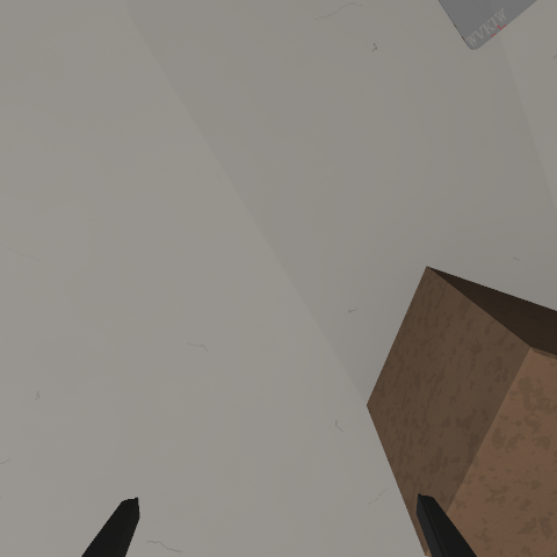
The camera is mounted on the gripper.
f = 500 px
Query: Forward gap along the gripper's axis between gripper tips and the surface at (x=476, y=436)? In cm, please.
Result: 0.9 centimetres
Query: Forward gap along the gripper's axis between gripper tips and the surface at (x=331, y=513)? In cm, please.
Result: 8.6 centimetres
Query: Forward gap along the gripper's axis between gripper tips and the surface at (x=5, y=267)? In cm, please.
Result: 8.1 centimetres
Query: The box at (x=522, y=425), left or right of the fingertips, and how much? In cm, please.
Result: 6.1 centimetres to the right
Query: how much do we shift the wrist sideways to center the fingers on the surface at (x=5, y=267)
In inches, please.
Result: 4.0 inches to the left
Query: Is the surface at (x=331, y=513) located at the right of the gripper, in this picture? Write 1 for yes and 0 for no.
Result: 1
